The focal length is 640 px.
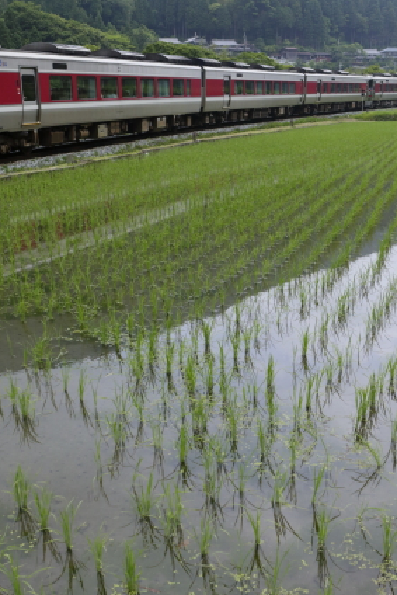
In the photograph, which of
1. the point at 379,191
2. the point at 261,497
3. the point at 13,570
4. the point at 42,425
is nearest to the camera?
the point at 13,570

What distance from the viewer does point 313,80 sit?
38.1m

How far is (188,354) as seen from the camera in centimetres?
503

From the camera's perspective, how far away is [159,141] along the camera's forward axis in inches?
836

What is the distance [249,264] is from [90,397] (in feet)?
12.0

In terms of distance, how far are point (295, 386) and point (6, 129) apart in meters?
12.5

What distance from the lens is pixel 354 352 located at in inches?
203

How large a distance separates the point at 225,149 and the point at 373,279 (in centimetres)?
1296

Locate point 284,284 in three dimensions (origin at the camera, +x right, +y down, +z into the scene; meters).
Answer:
(0.91, -0.13, 6.84)

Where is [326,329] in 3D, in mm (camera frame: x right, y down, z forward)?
(1118, 281, 5609)

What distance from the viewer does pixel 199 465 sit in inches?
137

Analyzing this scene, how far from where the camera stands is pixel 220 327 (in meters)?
5.67

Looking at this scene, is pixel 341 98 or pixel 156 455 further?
pixel 341 98

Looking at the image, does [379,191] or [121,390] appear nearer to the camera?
[121,390]

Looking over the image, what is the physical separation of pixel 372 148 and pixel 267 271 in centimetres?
1428

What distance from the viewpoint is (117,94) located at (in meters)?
19.9

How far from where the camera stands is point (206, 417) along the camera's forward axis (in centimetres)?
400

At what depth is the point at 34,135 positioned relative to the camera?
16.8 metres

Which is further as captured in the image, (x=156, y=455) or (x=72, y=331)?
(x=72, y=331)

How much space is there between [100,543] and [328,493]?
1.21 metres

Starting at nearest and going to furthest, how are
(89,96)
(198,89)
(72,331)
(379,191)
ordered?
1. (72,331)
2. (379,191)
3. (89,96)
4. (198,89)

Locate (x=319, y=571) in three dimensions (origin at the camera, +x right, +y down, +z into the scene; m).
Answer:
(0.52, 1.17, 2.64)

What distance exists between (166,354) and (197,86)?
22.0 metres
